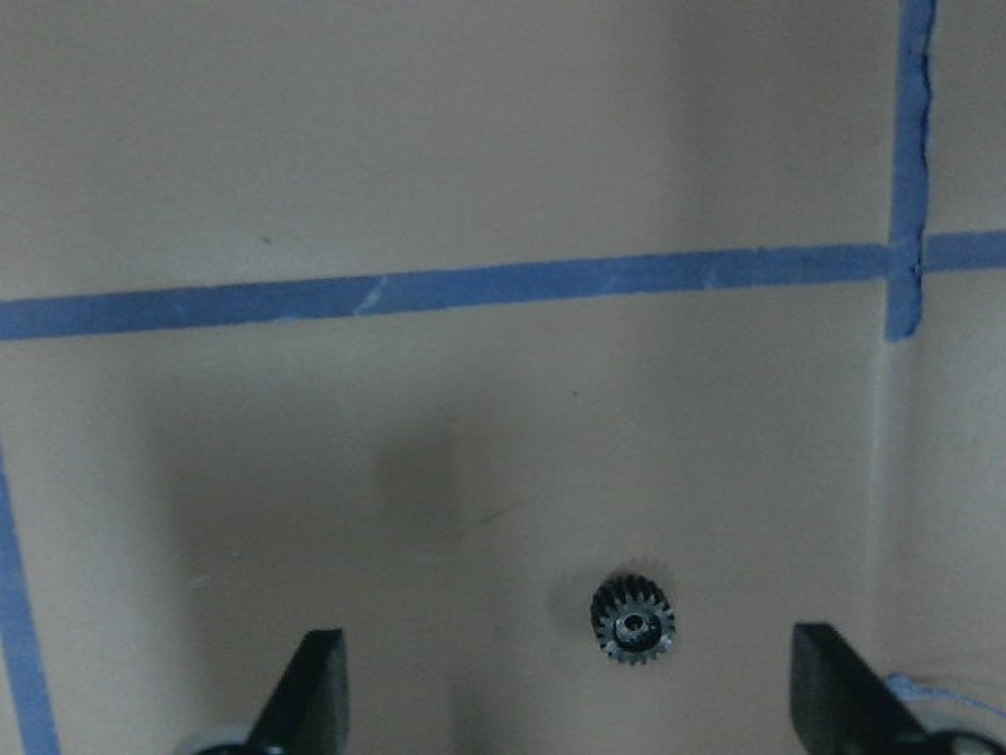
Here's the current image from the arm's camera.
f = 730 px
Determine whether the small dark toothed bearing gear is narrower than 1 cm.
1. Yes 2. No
2. No
